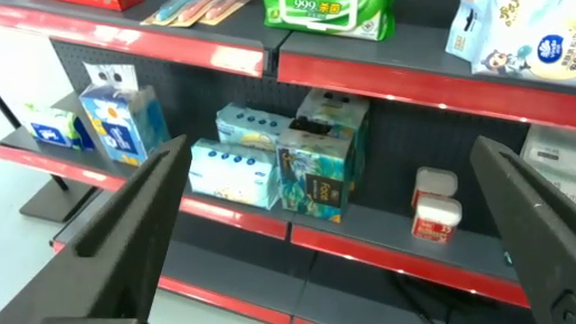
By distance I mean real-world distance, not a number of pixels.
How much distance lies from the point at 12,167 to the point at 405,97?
5.350ft

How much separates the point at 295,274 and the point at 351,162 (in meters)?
0.476

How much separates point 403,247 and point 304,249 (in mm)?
435

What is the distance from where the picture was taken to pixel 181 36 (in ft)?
1.815

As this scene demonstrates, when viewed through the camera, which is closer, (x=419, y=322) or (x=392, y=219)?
(x=392, y=219)

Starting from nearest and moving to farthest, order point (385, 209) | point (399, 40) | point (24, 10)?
1. point (399, 40)
2. point (24, 10)
3. point (385, 209)

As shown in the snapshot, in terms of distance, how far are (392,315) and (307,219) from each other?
1.376ft

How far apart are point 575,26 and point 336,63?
0.270 m

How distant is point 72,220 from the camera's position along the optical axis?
1.190 metres

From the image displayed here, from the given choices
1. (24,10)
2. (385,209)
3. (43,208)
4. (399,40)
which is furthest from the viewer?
(43,208)

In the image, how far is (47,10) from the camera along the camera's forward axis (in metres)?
0.629

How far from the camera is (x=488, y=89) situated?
1.436ft

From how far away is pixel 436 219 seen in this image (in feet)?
2.256

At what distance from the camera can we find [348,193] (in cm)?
75.8

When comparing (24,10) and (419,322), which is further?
(419,322)

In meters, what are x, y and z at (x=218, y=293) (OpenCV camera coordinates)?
(-0.186, 0.358, 1.005)

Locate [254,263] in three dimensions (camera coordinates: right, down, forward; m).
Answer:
(-0.095, 0.295, 1.072)

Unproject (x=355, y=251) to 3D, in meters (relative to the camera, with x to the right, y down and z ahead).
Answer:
(0.136, 0.181, 0.730)

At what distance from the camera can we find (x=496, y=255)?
2.291 ft

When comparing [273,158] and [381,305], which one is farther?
[381,305]

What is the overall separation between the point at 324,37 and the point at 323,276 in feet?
2.353

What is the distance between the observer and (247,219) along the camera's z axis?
2.577ft

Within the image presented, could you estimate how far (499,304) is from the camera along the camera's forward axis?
96.6cm
